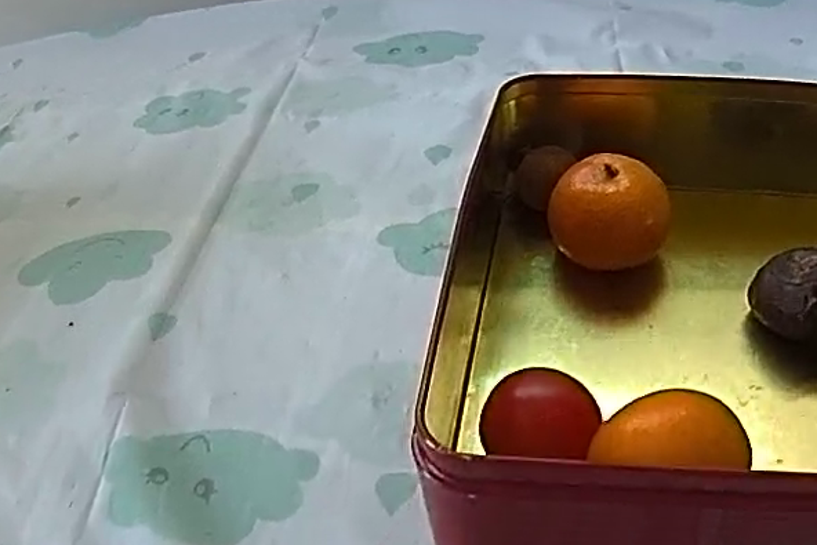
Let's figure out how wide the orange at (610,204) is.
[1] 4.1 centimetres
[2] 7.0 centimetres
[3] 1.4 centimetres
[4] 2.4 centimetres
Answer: [1]
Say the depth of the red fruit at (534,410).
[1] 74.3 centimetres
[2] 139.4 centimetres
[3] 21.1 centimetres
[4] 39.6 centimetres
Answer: [3]
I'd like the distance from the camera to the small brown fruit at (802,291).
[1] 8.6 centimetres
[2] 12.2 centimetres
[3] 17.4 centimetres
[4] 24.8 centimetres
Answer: [4]
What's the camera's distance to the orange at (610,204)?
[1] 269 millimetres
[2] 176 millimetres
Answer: [1]
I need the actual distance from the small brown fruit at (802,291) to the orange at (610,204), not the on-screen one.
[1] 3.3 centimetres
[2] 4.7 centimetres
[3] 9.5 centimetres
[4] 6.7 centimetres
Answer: [4]
